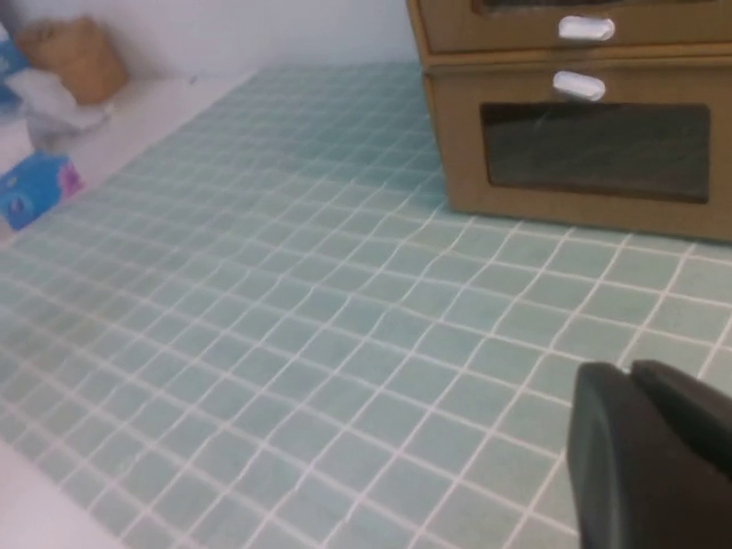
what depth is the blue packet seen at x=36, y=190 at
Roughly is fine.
1071 millimeters.

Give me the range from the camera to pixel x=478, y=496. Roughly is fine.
405 millimeters.

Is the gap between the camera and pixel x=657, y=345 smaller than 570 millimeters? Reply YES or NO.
YES.

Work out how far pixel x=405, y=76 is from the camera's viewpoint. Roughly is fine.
1004 millimeters.

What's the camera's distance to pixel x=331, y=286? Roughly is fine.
634 millimeters.

